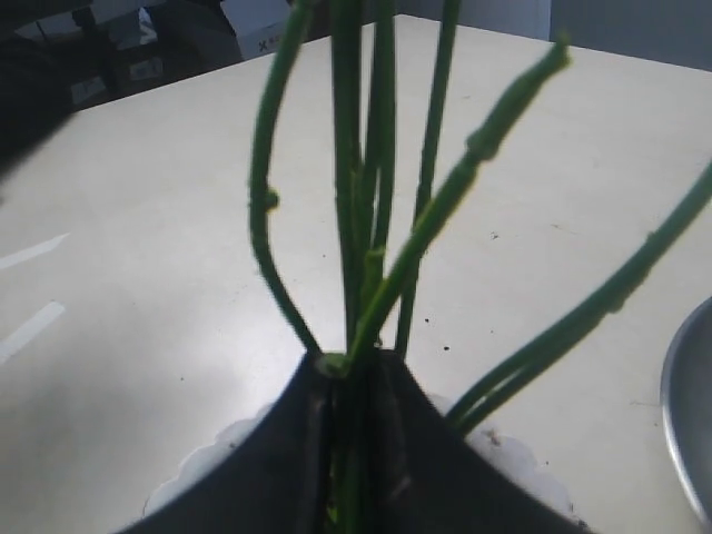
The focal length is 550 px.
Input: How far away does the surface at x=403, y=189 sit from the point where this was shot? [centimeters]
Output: 46.0
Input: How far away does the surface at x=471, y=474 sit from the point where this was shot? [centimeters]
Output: 7.3
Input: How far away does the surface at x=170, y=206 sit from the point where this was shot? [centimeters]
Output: 49.7
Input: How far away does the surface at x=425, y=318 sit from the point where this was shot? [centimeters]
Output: 32.4
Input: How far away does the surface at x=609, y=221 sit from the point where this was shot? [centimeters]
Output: 37.8
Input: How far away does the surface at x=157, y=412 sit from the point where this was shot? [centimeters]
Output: 30.0
